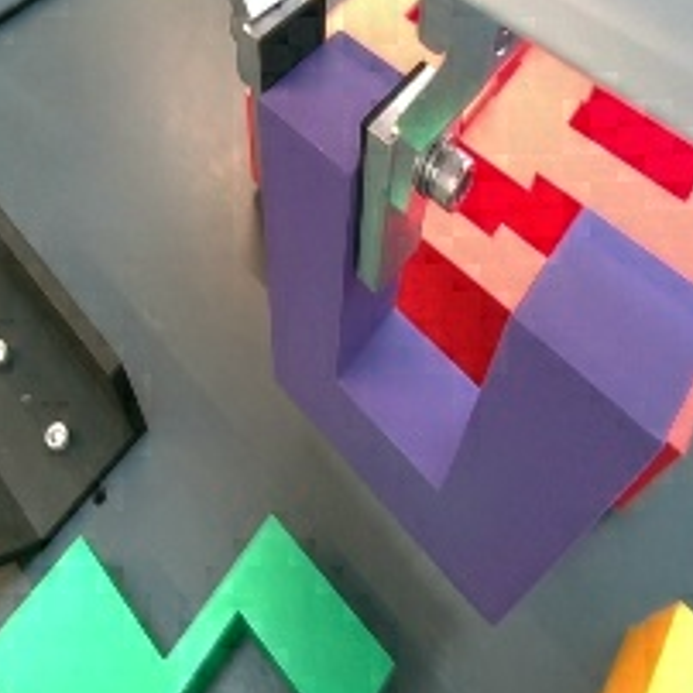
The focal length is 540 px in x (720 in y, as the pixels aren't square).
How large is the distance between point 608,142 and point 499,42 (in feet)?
0.790

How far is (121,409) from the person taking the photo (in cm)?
23.2

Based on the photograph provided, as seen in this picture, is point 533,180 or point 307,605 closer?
point 307,605

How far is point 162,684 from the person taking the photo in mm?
185

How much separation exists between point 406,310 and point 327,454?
0.230 ft

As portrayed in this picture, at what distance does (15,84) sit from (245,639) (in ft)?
1.021

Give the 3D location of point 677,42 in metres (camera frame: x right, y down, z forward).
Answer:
(0.036, -0.025, 0.059)

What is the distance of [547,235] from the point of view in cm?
27.9

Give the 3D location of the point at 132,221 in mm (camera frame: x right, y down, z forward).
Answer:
(-124, -55, 300)

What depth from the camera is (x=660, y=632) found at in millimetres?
207

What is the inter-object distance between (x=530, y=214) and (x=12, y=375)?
26.7 centimetres

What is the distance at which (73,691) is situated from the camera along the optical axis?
181mm

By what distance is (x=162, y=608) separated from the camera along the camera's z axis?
0.222 meters

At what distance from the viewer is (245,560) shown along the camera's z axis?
0.668ft

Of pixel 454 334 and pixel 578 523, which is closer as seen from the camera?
pixel 578 523

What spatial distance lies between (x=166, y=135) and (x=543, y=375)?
28.5cm

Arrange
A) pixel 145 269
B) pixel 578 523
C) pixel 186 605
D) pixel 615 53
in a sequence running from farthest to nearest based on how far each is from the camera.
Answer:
pixel 145 269
pixel 186 605
pixel 578 523
pixel 615 53

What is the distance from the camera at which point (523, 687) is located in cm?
22.5

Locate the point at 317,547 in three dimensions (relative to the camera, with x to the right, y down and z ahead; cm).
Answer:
(-1.3, 6.6, 23.8)

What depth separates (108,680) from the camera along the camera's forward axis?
18.3cm

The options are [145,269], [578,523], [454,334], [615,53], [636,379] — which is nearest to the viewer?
[615,53]

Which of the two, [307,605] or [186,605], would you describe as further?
[186,605]

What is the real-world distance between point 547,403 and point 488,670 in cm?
14.2
